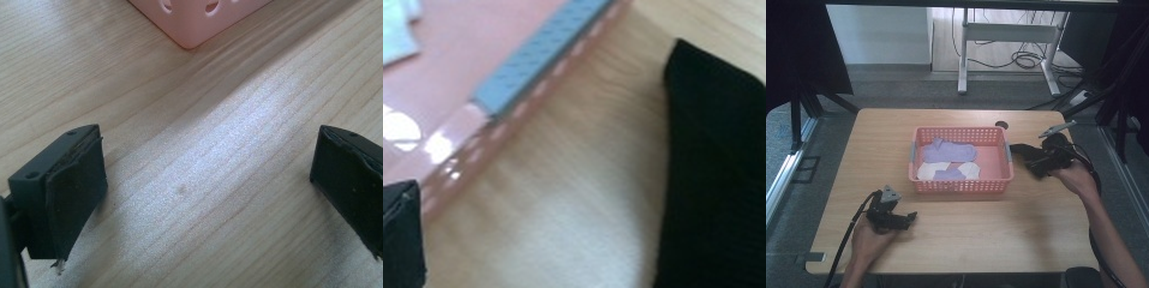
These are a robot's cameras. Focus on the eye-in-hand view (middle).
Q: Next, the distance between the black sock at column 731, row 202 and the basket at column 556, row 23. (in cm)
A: ~11.4 cm
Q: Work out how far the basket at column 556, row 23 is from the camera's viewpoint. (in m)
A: ~0.172 m
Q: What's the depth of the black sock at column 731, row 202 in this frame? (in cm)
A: ~21.9 cm
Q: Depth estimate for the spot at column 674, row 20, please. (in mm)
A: ~282 mm
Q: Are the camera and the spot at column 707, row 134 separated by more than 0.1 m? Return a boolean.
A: True
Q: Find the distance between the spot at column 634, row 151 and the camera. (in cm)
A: ~24.6 cm
